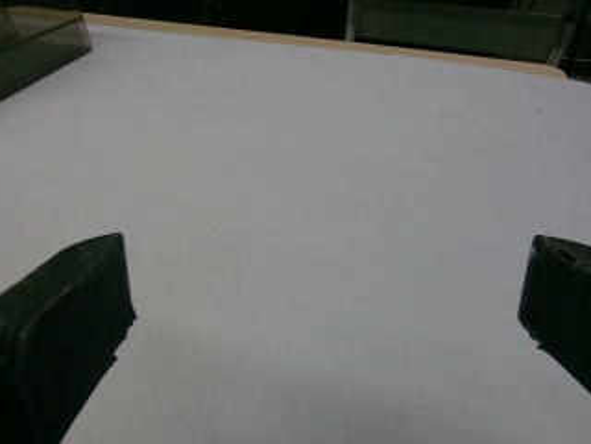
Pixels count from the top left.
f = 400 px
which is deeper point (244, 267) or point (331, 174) point (331, 174)
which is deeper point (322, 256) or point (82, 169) point (82, 169)
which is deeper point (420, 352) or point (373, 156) point (373, 156)
